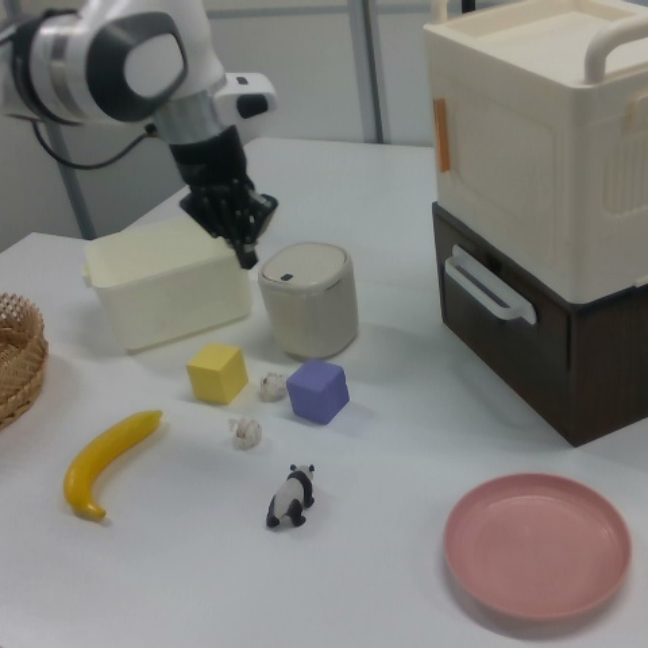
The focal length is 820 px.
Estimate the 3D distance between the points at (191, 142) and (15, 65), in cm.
18.0
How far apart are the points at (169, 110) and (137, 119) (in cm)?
6.8
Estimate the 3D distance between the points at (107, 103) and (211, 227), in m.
0.249
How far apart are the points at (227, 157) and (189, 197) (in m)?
0.105
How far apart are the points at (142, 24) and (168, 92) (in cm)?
6.3
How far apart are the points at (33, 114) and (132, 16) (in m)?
0.139
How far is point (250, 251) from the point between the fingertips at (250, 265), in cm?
3.0
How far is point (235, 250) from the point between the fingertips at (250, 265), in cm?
3.1
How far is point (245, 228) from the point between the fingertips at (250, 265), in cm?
4.9
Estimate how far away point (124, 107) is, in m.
0.731
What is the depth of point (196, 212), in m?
0.948
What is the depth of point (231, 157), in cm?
86.9
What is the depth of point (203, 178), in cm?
86.9
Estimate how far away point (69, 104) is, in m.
0.737
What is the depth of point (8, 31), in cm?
76.7
